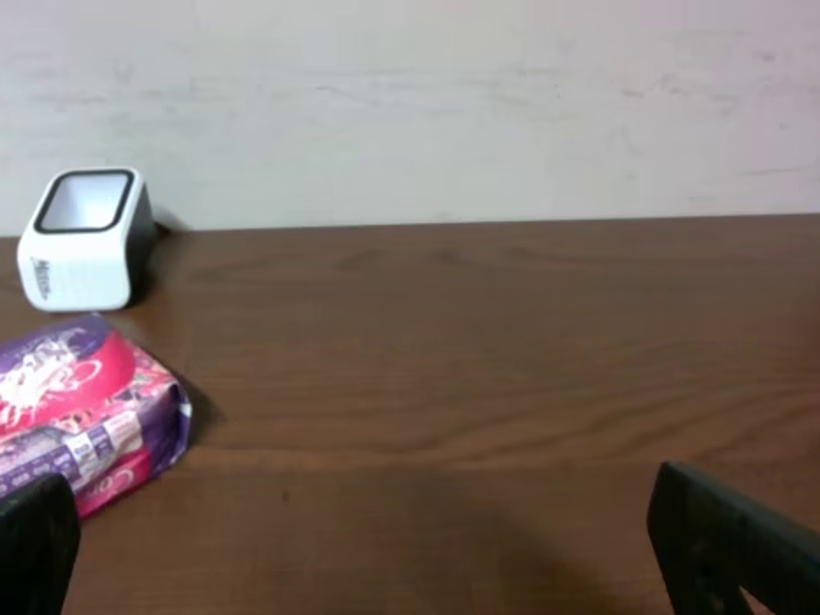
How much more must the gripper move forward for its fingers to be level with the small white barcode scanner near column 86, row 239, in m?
0.354
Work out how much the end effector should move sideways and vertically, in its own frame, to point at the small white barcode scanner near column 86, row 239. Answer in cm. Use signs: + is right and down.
[-21.1, 6.0]
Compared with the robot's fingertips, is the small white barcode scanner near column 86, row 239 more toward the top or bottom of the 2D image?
top
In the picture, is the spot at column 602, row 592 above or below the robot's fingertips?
below
